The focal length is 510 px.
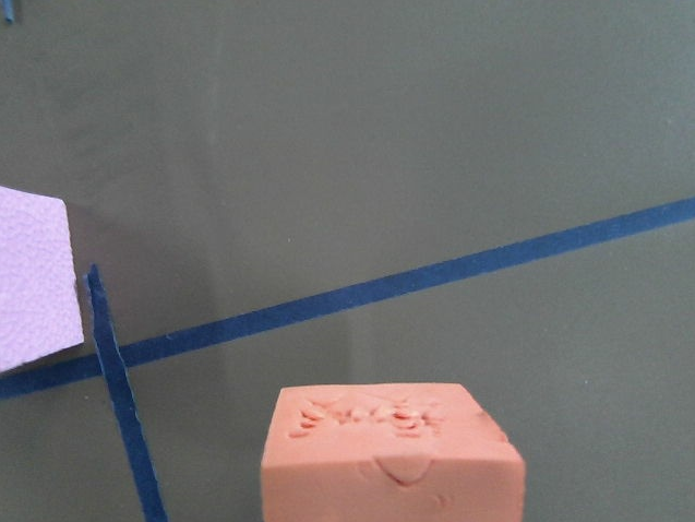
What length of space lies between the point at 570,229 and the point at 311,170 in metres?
0.120

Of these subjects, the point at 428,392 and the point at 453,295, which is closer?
the point at 428,392

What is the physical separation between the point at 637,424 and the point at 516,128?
14.8cm

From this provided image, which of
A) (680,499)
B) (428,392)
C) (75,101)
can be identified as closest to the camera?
(428,392)

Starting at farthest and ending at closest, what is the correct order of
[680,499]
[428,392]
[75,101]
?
[680,499]
[75,101]
[428,392]

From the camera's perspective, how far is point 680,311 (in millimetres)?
234

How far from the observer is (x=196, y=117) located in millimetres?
218

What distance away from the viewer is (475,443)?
0.121 meters

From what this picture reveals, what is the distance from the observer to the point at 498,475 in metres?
0.114

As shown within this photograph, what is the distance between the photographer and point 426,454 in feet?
0.373

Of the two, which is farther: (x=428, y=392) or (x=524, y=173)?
(x=524, y=173)

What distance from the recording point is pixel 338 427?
0.420 ft

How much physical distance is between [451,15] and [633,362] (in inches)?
6.99

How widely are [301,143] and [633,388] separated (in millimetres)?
188

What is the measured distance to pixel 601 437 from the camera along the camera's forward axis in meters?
0.233

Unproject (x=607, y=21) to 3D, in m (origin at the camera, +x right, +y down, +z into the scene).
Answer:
(0.117, -0.108, 0.228)

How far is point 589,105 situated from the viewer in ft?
0.752

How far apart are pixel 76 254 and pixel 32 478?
0.321 ft

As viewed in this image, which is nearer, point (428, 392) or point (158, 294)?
point (428, 392)

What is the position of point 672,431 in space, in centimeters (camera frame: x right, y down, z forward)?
(15.2, 8.0, 23.5)

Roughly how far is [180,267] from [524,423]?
6.64 inches

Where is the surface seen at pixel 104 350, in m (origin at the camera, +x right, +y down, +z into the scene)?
(-0.104, 0.038, 0.216)

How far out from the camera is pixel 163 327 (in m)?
0.218
